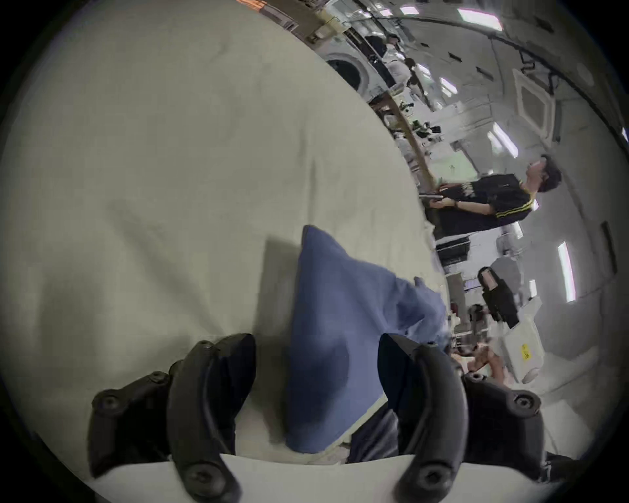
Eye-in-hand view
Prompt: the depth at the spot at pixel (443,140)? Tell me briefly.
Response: Approximately 4.65 meters.

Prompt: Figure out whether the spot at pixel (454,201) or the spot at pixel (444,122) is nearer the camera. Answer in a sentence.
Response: I'd say the spot at pixel (454,201).

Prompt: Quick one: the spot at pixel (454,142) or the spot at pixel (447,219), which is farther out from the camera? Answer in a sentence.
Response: The spot at pixel (454,142) is more distant.

